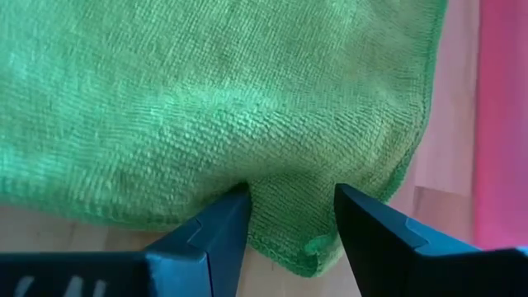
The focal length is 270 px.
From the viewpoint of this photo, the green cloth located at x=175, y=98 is 98mm away.
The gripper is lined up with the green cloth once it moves 44mm to the left and 39mm up.
